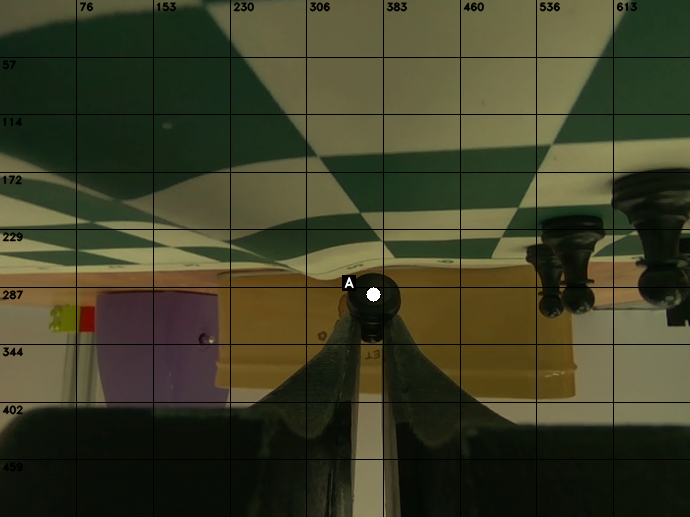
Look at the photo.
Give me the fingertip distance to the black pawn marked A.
Close to 2.2 cm.
